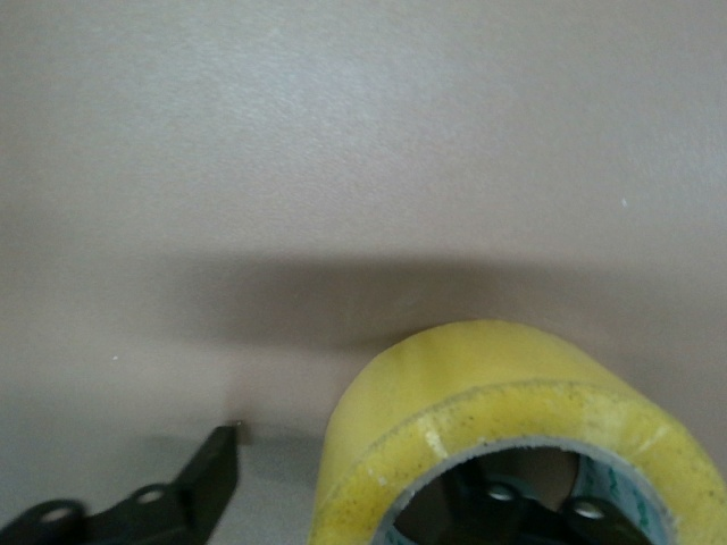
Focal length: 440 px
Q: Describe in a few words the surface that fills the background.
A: A plain, smooth greyish-beige surface
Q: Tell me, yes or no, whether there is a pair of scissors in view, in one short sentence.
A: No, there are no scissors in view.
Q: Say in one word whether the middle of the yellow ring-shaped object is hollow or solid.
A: Hollow
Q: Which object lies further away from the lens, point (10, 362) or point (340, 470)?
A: point (10, 362)
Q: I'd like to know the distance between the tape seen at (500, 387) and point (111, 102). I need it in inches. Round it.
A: 5
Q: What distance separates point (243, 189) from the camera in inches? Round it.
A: 5
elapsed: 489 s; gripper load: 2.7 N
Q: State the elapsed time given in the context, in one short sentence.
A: The elapsed time is 489 s.
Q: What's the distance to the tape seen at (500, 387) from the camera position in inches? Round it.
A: 4
